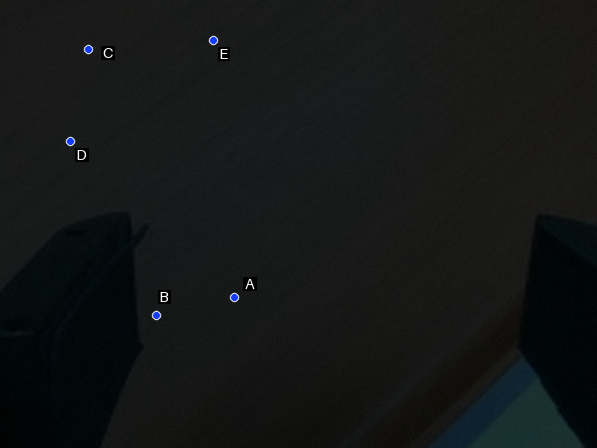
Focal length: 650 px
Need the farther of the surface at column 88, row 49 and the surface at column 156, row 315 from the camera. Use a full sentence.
When the surface at column 88, row 49 and the surface at column 156, row 315 are compared by camera distance, the farther is the surface at column 88, row 49.
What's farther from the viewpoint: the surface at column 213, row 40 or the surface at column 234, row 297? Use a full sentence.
As for the surface at column 213, row 40 and the surface at column 234, row 297, the farther away is the surface at column 213, row 40.
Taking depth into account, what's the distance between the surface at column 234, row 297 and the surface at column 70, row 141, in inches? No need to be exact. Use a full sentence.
Going straight from the surface at column 234, row 297 to the surface at column 70, row 141 covers 2 inches.
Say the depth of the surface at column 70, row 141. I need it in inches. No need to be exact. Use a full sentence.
From where the picture was taken, the surface at column 70, row 141 is about 6 inches away.
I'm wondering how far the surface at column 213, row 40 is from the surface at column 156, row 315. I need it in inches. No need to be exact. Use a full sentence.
From the surface at column 156, row 315 to the surface at column 213, row 40 it is 3 inches.
